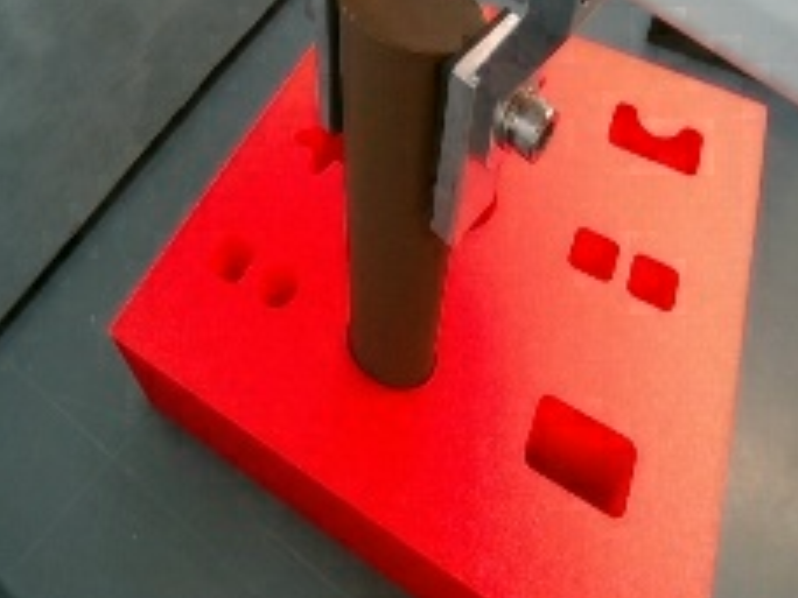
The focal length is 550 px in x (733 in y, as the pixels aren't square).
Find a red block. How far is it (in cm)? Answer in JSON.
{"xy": [554, 491], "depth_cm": 18.7}
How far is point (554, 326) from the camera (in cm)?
21.7
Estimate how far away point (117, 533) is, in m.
0.237
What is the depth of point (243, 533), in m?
0.234
